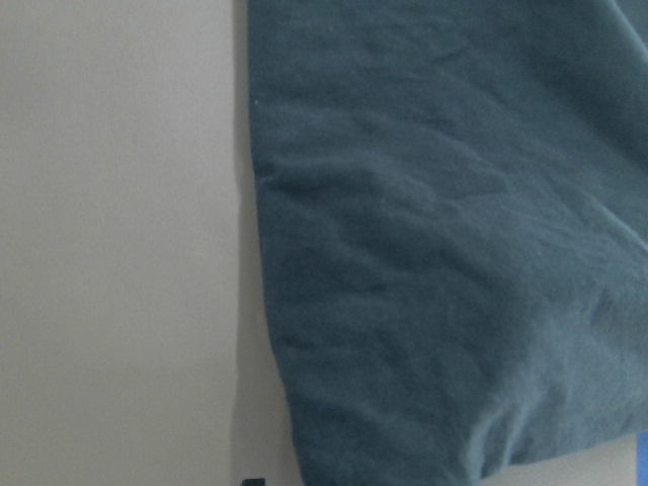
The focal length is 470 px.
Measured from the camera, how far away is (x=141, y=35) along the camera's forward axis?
0.150 metres

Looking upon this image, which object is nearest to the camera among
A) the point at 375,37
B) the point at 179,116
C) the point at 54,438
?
the point at 54,438

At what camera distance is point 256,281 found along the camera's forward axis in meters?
0.151

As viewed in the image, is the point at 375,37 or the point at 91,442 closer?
the point at 91,442

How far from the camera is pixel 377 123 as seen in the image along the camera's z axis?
16.5 cm

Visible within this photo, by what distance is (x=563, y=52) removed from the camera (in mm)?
189

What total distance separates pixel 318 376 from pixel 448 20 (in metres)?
0.141

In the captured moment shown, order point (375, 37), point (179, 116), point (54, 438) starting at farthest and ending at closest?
1. point (375, 37)
2. point (179, 116)
3. point (54, 438)

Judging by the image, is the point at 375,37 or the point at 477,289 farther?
the point at 375,37

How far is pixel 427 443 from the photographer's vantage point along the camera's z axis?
5.37 inches

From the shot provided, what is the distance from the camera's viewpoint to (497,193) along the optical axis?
16.7 centimetres

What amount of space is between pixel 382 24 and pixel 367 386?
127 mm

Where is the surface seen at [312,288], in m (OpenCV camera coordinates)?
(-0.004, 0.013, 0.148)

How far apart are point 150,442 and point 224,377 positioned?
0.089 feet

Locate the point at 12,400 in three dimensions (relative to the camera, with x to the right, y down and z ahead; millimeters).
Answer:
(-84, 42, 127)

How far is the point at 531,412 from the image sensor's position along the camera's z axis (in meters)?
0.150

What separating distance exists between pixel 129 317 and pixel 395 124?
0.108m

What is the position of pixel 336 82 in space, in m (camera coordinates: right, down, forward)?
(0.004, -0.056, 0.163)

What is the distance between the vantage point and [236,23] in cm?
16.0

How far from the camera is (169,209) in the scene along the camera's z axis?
0.479 ft

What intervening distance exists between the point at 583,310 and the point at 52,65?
0.182 metres

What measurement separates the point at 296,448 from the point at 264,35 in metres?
0.134

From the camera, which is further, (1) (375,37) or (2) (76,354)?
(1) (375,37)
